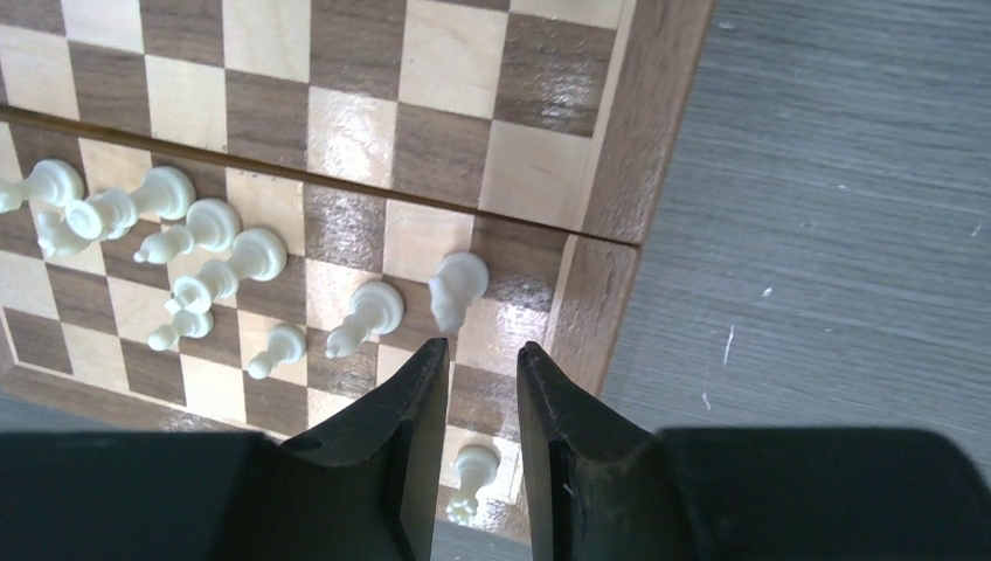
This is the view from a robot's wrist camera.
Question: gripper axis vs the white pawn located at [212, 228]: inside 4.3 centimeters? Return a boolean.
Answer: False

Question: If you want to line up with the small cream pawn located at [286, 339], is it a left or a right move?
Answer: Left.

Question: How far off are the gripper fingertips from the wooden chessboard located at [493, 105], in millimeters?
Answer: 73 millimeters.

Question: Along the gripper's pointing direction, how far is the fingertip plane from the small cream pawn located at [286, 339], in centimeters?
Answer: 3 centimeters.

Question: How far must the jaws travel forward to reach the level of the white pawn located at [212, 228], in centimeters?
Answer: 5 centimeters.

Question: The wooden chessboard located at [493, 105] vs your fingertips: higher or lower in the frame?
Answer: Higher.

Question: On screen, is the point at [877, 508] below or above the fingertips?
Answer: Below.

